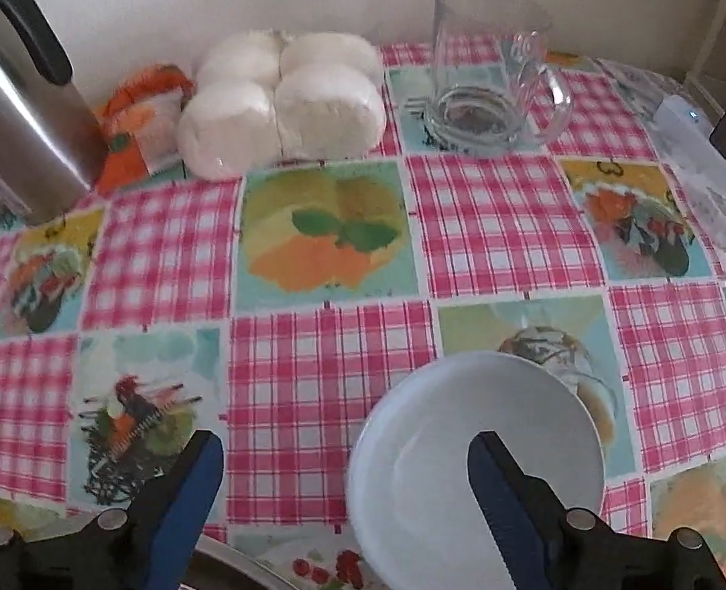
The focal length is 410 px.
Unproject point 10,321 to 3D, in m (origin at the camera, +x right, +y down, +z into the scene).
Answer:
(-0.299, 0.015, 0.255)

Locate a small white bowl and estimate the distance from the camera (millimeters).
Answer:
[432,460], 178 millimeters

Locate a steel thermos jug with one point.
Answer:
(3,98)

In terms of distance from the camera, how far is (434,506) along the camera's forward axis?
0.557 feet

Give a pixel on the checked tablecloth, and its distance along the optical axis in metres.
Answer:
(331, 245), 0.262 metres

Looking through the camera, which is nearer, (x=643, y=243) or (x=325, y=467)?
(x=325, y=467)

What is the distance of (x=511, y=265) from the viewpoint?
0.249 m

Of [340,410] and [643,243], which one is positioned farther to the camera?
[643,243]

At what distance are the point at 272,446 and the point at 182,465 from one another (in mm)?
131

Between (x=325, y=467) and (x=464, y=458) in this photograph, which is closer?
(x=464, y=458)

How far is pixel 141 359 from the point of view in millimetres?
236

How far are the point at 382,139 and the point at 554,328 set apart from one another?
0.190m

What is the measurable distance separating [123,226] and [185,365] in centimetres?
13.8

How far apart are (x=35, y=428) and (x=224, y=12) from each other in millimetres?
428

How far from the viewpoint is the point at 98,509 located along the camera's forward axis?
0.628 ft

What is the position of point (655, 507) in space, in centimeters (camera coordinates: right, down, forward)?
(18.0, 12.2, 17.7)

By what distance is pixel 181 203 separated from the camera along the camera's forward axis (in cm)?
28.8

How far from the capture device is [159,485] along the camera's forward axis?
78 mm

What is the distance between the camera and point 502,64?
0.758 ft

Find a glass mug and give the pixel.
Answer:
[492, 71]

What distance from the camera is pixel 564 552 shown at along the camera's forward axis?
6.5 cm
